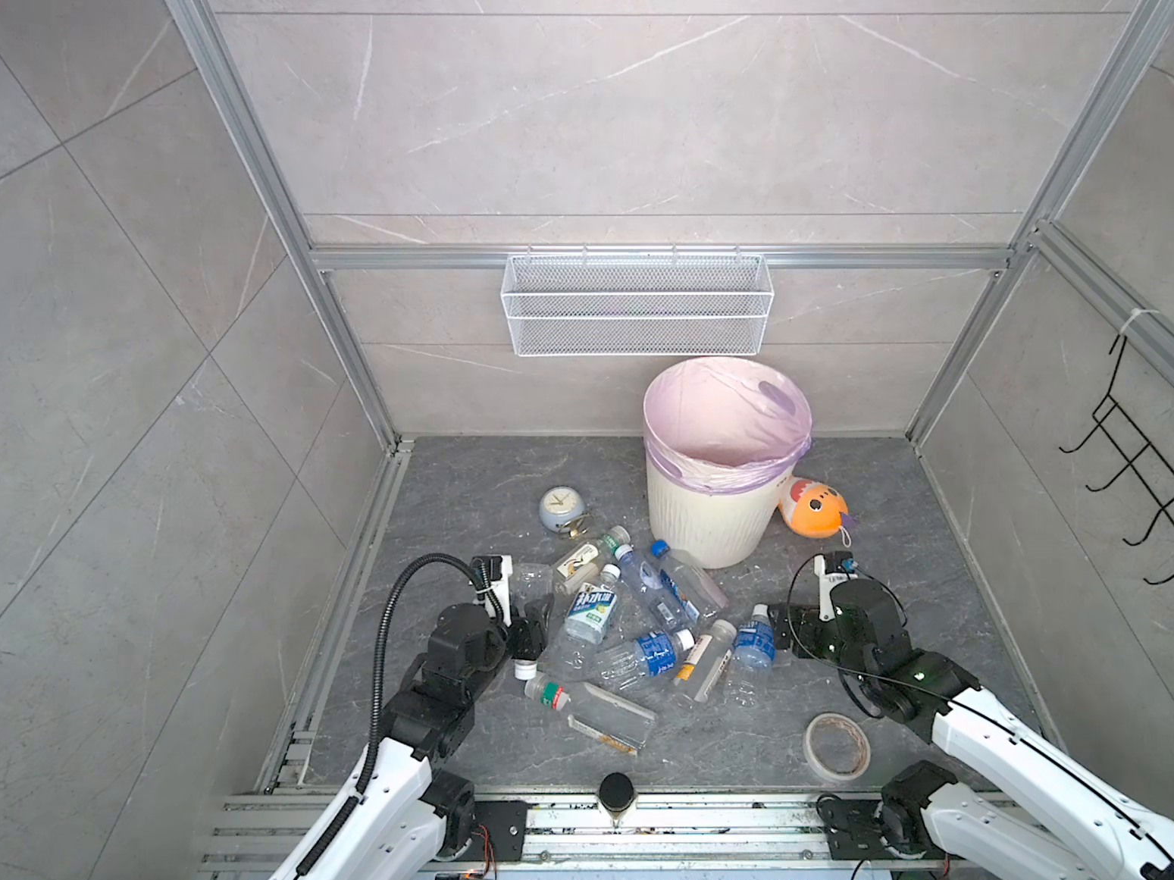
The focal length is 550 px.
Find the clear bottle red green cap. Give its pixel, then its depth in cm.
(604, 715), 85.2 cm
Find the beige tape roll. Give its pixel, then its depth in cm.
(835, 746), 82.8 cm
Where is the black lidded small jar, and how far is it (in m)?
(615, 790), 0.705 m
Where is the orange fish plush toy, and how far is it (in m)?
(818, 511), 0.986 m
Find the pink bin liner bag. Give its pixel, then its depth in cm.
(717, 426), 103.4 cm
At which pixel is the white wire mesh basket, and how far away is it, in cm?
(550, 312), 89.8 cm
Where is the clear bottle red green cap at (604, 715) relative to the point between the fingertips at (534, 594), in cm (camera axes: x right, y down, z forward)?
10.1, 19.5, 3.9
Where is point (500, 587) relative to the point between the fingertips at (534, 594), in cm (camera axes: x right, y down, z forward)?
-2.8, -2.8, -9.7
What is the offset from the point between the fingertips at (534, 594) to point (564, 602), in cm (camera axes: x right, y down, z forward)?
2.5, 4.5, 15.6
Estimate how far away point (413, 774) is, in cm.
53.2
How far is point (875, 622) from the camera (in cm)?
61.0
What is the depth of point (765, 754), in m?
0.817
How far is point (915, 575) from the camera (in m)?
1.015
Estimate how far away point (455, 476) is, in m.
1.158
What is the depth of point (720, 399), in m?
0.979
